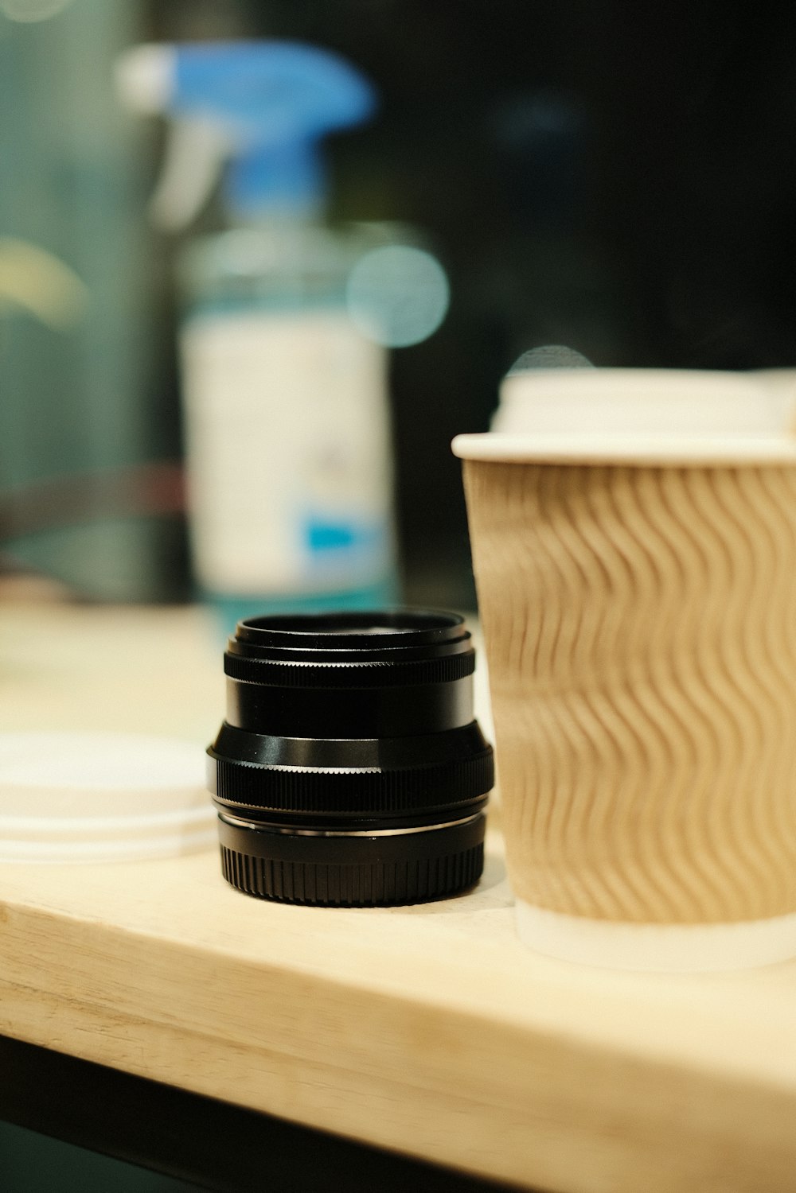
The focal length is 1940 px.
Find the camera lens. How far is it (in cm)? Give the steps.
Position in the image: (351, 758)
Edge pixels: (349, 612), (351, 906)
Apparent size = √((351 - 349)² + (906 - 612)²) = 294 px
Actual size ≈ 6.9 cm
Depth = focal length × actual size / apparent size = 1940 × 6.9 / 294 = 45.5 cm
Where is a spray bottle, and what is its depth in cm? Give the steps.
Position in the image: (270, 328)
Edge pixels: (232, 47), (308, 605)
Apparent size = √((308 - 232)² + (605 - 47)²) = 563 px
Actual size ≈ 20.0 cm
Depth = focal length × actual size / apparent size = 1940 × 20.0 / 563 = 68.9 cm
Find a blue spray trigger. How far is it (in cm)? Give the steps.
Position in the image: (270, 114)
Edge pixels: (177, 52), (322, 173)
Apparent size = √((322 - 177)² + (173 - 52)²) = 189 px
Actual size ≈ 7.3 cm
Depth = focal length × actual size / apparent size = 1940 × 7.3 / 189 = 74.9 cm
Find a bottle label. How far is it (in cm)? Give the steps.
Position in the image: (286, 453)
Edge pixels: (270, 312), (301, 592)
Apparent size = √((301 - 270)² + (592 - 312)²) = 282 px
Actual size ≈ 9.7 cm
Depth = focal length × actual size / apparent size = 1940 × 9.7 / 282 = 66.7 cm
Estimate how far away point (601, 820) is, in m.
0.42
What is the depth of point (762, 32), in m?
0.74
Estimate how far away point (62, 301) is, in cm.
99.0
